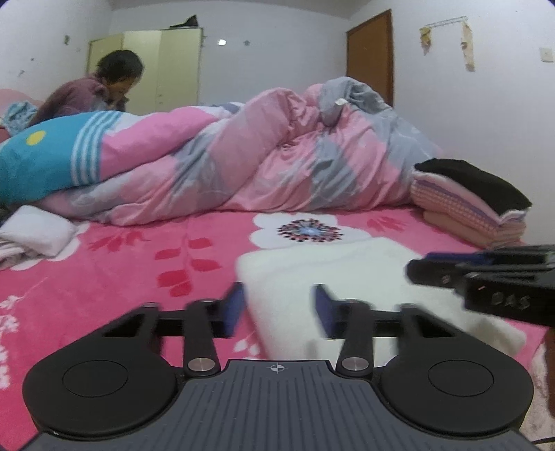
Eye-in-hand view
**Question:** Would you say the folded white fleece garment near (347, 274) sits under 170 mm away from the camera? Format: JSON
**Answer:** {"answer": false}

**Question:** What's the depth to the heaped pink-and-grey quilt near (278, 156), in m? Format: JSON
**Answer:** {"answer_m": 0.68}

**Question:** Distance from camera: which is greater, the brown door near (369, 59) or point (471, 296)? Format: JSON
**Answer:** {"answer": "brown door near (369, 59)"}

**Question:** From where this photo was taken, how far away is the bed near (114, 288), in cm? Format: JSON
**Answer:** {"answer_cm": 30}

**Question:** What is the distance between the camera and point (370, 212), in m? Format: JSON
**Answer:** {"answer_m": 0.66}

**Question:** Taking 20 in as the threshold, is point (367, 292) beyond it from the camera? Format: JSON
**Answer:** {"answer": false}

